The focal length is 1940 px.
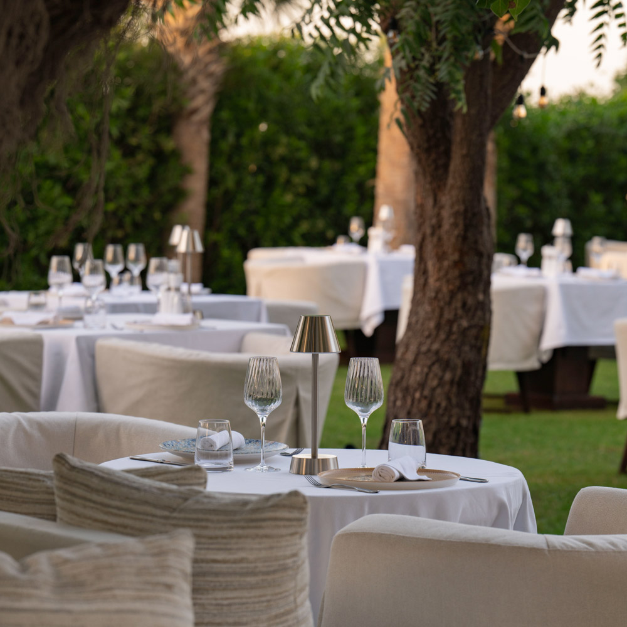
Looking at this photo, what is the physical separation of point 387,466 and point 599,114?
20.8 m

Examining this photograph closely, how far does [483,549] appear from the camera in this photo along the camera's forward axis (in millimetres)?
3414

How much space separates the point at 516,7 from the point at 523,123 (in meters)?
20.5

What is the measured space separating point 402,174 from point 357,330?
247 cm

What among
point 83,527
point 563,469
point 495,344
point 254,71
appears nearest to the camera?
point 83,527

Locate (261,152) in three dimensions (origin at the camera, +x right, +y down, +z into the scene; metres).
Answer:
(-0.57, -1.77, 21.36)

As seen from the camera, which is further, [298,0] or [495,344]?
[495,344]

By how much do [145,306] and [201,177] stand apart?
873cm

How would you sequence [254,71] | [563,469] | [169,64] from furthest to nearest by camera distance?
[254,71]
[563,469]
[169,64]

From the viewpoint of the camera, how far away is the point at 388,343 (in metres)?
17.9

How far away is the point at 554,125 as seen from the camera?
963 inches

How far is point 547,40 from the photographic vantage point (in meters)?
7.26

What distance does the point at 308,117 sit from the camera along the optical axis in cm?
2197

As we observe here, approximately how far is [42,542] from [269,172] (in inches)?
738

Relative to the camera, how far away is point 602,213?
24734 millimetres

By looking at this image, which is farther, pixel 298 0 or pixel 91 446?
pixel 298 0

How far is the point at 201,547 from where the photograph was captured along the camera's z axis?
2.76 metres

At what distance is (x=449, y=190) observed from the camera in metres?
7.84

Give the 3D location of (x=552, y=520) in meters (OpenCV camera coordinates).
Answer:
(1.02, 0.88, 8.27)

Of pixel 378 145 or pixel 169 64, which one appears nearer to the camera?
pixel 169 64

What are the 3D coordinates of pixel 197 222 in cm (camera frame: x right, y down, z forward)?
(-119, -94, 1998)

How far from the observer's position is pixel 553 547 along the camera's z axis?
336 cm

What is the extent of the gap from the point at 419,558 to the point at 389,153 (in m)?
16.5
